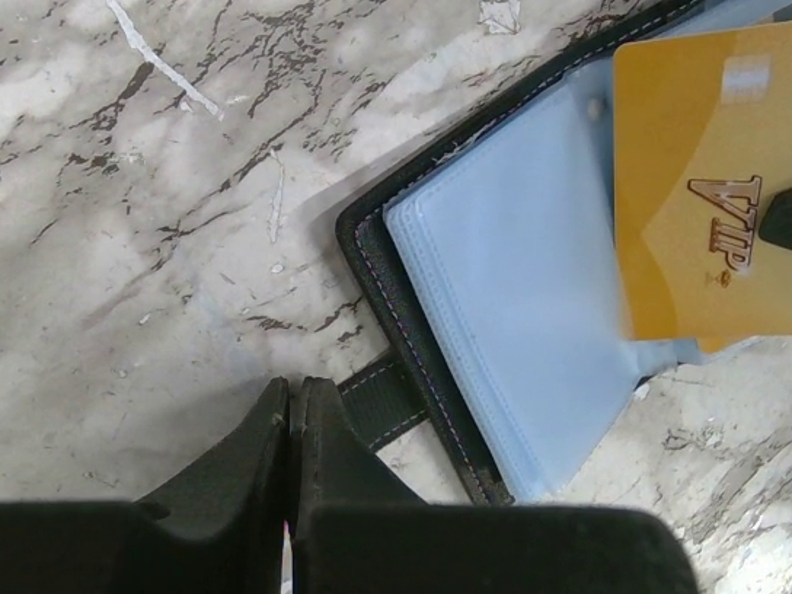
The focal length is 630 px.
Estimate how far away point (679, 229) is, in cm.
16.3
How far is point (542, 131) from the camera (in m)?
0.15
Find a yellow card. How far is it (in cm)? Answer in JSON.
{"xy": [757, 105], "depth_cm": 14.4}
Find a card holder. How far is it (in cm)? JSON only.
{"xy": [484, 265], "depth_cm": 15.0}
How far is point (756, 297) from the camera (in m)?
0.17
